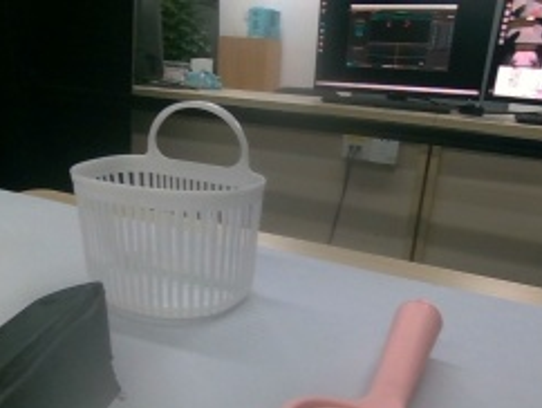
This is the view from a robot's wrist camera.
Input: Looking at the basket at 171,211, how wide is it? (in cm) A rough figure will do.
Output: 12 centimetres
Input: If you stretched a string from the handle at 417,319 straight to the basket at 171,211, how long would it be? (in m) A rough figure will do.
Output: 0.17 metres
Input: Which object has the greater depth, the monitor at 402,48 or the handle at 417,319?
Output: The monitor
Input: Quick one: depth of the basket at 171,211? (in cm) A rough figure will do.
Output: 30 centimetres
